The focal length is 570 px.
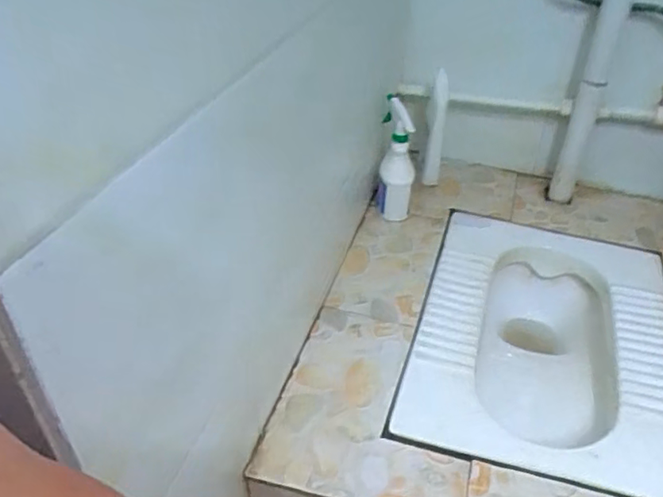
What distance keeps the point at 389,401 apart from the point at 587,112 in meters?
0.701

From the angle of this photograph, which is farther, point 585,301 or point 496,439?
point 585,301

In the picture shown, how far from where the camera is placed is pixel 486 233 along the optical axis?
3.600ft

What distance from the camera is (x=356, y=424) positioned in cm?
76.1

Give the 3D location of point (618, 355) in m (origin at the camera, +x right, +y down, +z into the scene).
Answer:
(0.448, 0.168, 0.854)

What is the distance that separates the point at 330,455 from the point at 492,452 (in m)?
0.209

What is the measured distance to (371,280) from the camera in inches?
38.02

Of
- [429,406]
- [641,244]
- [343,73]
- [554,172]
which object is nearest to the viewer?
[429,406]

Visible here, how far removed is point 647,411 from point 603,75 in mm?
624

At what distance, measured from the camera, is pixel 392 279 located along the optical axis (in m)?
0.977

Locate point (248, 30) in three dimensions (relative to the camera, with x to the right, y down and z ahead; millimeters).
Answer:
(-88, -237, 636)

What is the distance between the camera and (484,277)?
1006 mm

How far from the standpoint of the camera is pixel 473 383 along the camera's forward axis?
32.96 inches

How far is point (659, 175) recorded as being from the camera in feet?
3.738

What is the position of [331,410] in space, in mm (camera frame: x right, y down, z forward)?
(2, 217, 779)

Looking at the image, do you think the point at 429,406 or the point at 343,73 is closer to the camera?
the point at 429,406

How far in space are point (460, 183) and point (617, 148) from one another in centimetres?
33.0

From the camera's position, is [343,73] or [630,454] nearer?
[630,454]

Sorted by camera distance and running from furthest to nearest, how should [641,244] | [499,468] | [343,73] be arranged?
[641,244], [343,73], [499,468]

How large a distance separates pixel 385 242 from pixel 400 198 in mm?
104

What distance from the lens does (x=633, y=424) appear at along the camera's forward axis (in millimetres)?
755

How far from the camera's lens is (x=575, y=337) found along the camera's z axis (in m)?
1.121

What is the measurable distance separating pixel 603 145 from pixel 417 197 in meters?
0.400
